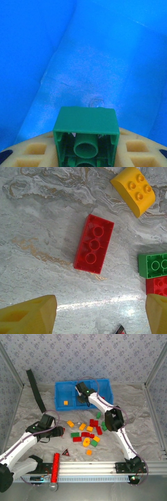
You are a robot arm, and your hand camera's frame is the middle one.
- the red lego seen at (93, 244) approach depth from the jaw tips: 0.080 metres
